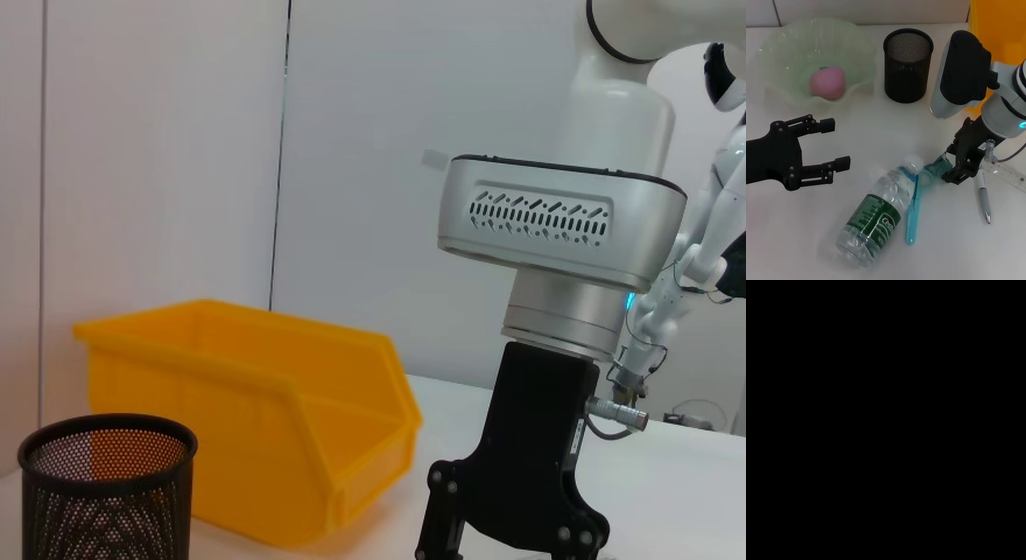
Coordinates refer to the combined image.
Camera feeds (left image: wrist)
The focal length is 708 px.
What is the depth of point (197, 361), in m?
0.456
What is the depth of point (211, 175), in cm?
74.6
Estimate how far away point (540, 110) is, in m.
0.822
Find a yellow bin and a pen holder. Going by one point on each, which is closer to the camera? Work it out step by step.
Yellow bin: at (251, 420), depth ≈ 44.6 cm
Pen holder: at (105, 490), depth ≈ 31.5 cm
Compare the depths: 31.5 < 44.6
Closer: pen holder
